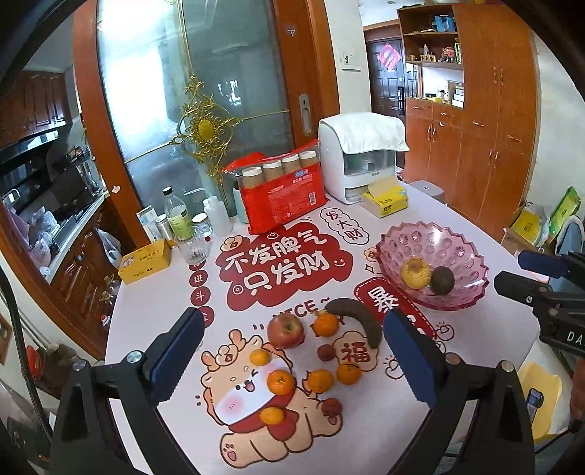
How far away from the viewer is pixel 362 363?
33.7 centimetres

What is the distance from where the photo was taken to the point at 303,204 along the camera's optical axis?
0.70 metres

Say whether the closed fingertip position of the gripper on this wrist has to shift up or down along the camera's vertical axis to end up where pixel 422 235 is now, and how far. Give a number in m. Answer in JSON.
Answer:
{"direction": "up", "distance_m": 0.065}

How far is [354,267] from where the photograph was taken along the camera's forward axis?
51.8 centimetres

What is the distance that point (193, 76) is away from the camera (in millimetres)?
499

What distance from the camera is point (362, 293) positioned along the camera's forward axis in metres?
0.45

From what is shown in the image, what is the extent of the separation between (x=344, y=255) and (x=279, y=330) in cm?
27.3

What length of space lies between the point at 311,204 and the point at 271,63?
523 mm

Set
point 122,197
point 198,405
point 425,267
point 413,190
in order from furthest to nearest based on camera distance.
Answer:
point 413,190, point 122,197, point 425,267, point 198,405

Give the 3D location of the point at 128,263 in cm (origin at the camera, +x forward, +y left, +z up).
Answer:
(57.8, 51.8, -4.9)

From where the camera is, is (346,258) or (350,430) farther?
(346,258)

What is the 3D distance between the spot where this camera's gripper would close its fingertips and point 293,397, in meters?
0.27

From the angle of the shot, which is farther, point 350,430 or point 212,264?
point 212,264

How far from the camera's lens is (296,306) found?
1.493ft

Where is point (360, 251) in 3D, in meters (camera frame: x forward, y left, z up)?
(0.558, -0.177, -0.009)

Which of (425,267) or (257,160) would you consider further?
(257,160)

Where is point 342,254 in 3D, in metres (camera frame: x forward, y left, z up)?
(0.556, -0.130, -0.017)

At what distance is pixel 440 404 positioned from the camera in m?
0.05

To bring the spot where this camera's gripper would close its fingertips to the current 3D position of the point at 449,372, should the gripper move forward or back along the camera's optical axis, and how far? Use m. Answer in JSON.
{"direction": "back", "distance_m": 0.073}

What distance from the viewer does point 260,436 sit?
0.26 metres

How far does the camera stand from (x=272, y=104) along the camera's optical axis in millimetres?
655

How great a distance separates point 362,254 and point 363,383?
1.052 feet

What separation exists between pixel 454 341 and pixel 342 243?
375 mm

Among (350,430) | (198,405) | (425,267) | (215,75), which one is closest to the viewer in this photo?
(350,430)

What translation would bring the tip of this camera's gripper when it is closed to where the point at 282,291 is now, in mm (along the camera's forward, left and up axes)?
(360, 18, -61)

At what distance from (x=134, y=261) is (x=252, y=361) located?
50.7 cm

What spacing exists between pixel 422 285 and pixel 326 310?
0.682 feet
